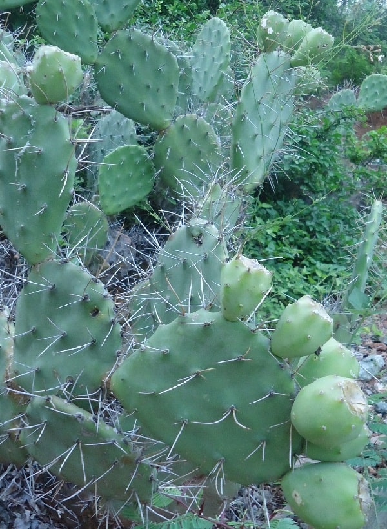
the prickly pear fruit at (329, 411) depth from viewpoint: 67.2 cm
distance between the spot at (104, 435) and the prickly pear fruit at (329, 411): 27.5 cm
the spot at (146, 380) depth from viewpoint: 80.0 cm
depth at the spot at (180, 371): 78.1 cm
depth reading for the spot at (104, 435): 85.1 cm
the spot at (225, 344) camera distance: 76.1 cm
